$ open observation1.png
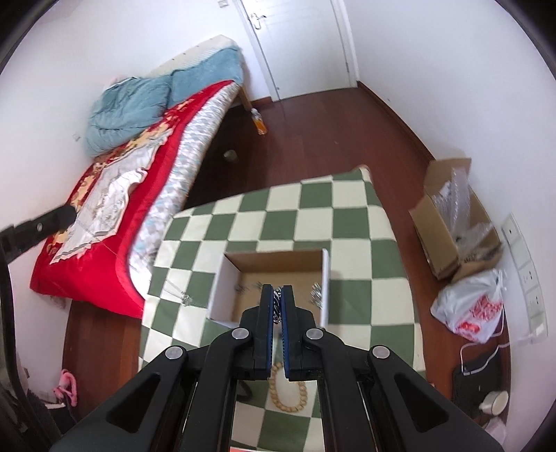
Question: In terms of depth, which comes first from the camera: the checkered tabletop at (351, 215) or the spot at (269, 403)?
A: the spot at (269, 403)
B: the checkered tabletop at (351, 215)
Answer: A

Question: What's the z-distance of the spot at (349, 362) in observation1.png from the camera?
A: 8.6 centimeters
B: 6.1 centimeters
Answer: B

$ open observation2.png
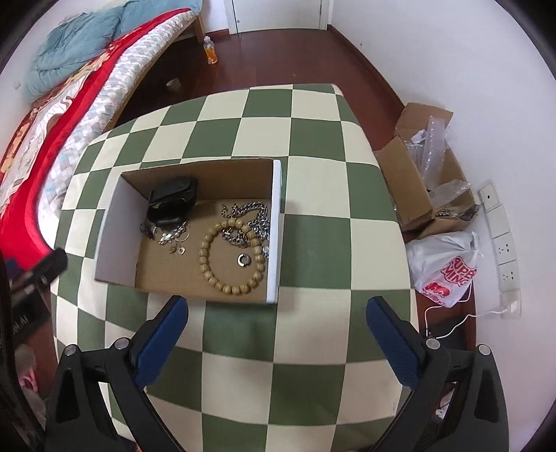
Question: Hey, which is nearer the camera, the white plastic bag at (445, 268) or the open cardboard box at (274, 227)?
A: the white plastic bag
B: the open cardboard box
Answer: B

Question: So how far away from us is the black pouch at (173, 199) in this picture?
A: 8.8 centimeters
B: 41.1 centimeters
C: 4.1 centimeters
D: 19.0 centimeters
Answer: D

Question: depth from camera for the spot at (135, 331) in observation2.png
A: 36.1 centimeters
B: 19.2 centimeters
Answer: B

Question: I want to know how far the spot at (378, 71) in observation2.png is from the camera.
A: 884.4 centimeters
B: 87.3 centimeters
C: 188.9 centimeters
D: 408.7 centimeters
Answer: B

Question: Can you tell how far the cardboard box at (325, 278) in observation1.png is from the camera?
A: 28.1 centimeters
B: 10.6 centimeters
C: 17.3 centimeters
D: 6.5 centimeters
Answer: A

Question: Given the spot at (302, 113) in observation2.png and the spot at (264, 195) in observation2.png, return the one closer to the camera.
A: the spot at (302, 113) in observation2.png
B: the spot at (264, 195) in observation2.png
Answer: B

